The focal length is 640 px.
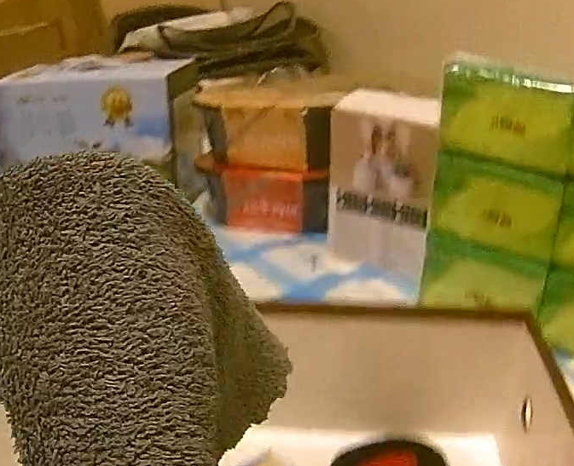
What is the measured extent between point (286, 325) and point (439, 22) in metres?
1.067

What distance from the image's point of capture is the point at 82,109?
83.4 centimetres

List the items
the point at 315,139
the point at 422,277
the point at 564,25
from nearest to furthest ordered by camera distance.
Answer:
the point at 422,277, the point at 315,139, the point at 564,25

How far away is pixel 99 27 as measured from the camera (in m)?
1.462

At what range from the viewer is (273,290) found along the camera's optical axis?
0.685 meters

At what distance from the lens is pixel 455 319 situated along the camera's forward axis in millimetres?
431

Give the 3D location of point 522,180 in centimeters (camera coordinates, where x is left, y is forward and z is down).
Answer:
(-22.5, 57.6, -5.3)

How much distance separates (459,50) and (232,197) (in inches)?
28.62

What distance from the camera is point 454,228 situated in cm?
62.5

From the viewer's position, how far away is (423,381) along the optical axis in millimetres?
449

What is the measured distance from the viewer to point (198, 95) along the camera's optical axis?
81.8 cm

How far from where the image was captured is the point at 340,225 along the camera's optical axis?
2.422 feet

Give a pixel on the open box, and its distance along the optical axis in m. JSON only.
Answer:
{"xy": [552, 389], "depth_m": 0.369}

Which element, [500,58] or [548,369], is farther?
[500,58]

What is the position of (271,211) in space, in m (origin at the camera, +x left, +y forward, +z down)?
(0.019, 0.820, -0.027)

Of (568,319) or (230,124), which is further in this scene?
(230,124)

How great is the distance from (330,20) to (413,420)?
4.212 feet

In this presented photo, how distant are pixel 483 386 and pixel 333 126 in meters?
0.351
